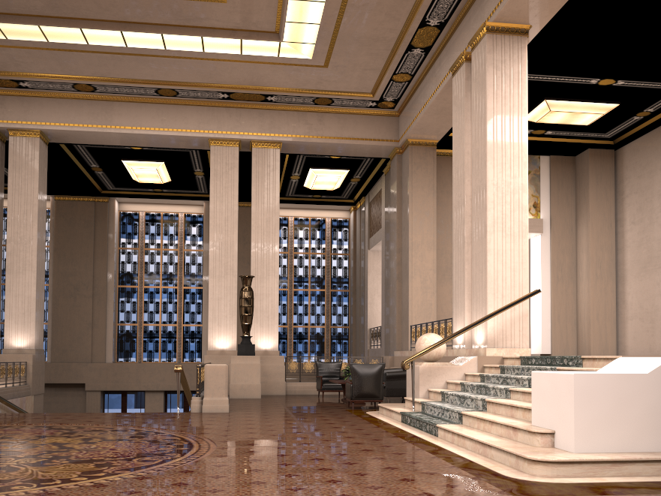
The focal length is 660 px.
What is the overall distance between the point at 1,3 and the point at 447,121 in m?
9.33

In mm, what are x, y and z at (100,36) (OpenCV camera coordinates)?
(-4602, -4184, 13830)

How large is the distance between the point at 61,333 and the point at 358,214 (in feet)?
35.9

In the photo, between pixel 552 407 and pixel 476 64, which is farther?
pixel 476 64

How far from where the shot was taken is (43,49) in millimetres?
14383

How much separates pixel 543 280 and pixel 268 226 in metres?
7.39

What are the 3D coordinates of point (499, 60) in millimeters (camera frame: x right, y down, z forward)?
(2733, -3006, 11183)

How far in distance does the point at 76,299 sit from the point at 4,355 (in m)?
7.23

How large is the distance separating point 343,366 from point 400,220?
13.2ft

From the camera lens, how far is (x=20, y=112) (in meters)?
16.3

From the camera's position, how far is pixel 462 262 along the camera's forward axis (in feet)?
38.7

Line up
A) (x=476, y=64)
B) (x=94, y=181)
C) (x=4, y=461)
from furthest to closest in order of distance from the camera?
(x=94, y=181), (x=476, y=64), (x=4, y=461)

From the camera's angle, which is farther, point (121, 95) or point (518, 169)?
point (121, 95)

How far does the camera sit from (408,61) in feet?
48.1

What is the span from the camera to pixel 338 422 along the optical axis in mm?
9310

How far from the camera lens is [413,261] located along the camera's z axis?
16402 mm

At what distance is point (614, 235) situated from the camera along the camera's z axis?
17.2 metres

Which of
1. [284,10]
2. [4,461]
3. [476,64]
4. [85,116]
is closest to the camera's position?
[4,461]

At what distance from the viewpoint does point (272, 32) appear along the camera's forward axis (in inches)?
548

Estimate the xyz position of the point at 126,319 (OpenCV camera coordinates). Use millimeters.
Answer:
(-7159, 2495, 23034)

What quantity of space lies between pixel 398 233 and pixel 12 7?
9.67m

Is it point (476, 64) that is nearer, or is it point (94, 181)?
point (476, 64)

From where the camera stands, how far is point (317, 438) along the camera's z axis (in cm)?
738
